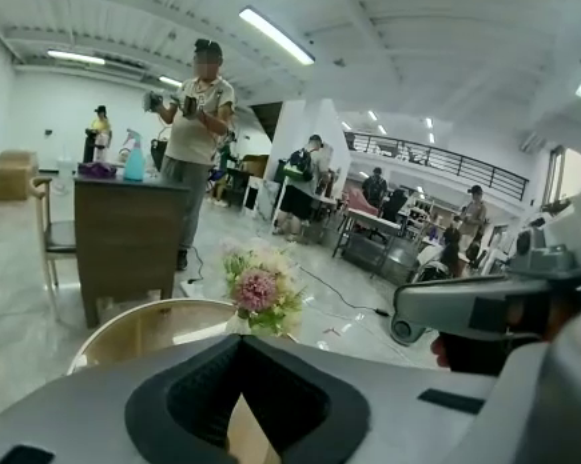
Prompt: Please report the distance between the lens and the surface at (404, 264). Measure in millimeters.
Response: Approximately 2901 mm.

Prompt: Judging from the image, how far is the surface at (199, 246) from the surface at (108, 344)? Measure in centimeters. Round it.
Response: Approximately 175 cm.

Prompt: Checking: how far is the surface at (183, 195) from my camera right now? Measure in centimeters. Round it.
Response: Approximately 80 cm.

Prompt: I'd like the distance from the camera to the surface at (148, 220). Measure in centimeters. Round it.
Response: Approximately 71 cm.

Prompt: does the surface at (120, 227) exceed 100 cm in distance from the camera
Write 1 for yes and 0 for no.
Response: 0

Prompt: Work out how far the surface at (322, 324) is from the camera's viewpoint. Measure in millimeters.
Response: Approximately 1465 mm.

